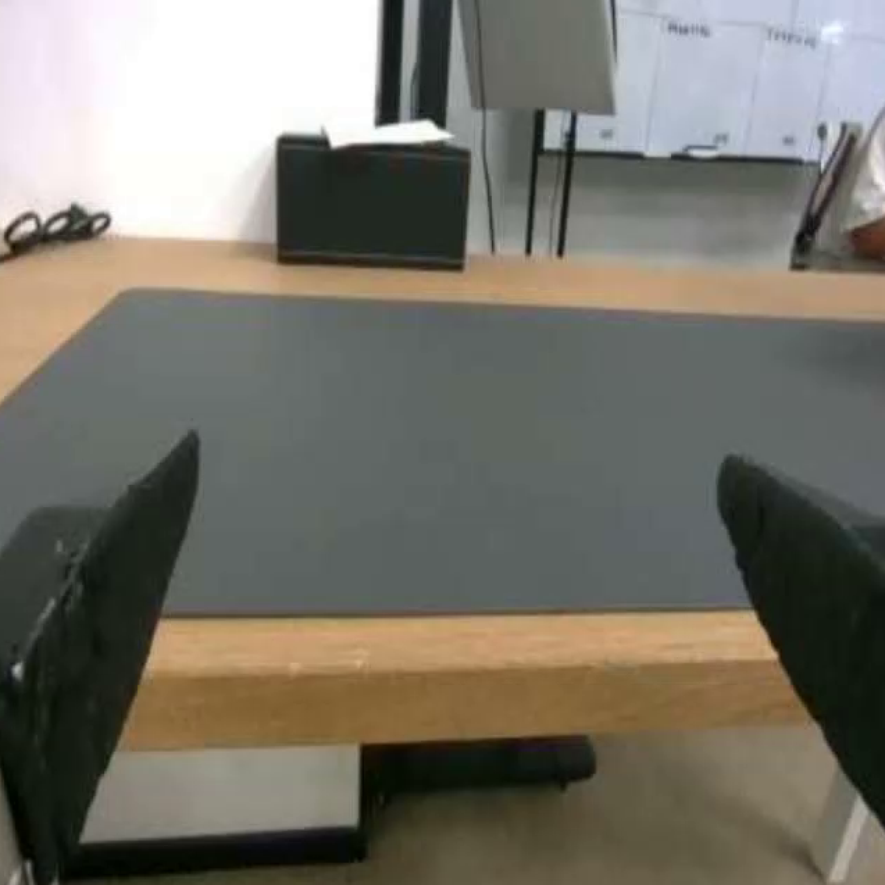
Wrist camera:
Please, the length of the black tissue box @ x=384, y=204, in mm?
196 millimeters or so.
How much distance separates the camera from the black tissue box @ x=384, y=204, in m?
Its depth is about 0.686 meters.
